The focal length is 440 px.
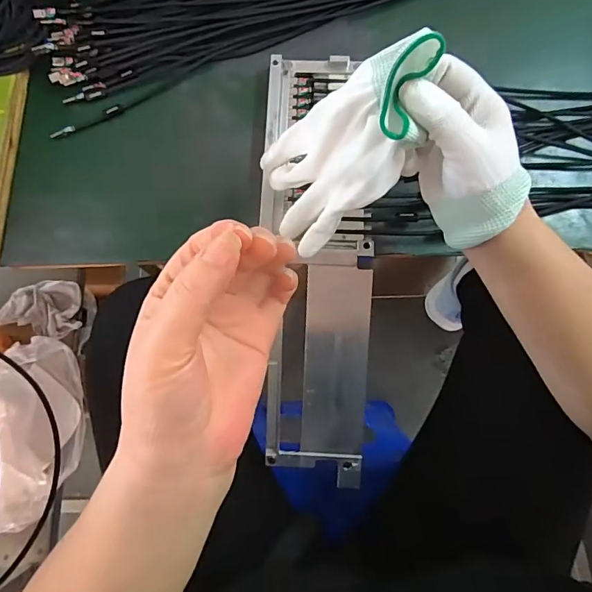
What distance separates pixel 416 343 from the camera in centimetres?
110.2

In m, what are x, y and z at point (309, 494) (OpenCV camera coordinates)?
(0.016, 0.259, 0.607)

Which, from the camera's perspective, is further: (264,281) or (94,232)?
(94,232)

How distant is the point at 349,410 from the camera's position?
40.2 cm

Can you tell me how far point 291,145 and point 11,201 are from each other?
10.70 inches

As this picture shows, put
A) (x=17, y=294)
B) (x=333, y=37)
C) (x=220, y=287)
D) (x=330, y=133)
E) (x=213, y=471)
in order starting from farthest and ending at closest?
1. (x=17, y=294)
2. (x=333, y=37)
3. (x=330, y=133)
4. (x=213, y=471)
5. (x=220, y=287)

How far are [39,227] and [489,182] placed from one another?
371mm

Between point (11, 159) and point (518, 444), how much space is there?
0.542 metres

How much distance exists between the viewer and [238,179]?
0.406m

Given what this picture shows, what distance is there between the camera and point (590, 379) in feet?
1.010

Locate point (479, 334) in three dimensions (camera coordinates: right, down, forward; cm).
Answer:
(18.3, 3.6, 45.0)

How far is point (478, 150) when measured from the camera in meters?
0.256

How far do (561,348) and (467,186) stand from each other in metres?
0.134

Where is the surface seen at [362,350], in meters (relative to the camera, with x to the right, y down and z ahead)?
(0.057, 0.046, 0.392)

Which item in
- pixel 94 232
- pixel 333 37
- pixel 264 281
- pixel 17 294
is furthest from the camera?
pixel 17 294

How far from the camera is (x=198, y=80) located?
42.3 cm

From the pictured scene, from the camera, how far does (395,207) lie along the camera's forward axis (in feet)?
1.265

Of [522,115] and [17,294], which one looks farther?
[17,294]

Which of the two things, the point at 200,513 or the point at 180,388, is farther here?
the point at 200,513

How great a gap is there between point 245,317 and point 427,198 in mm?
167

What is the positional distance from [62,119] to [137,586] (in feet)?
1.294

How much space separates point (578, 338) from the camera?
0.303 metres

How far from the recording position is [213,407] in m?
0.212
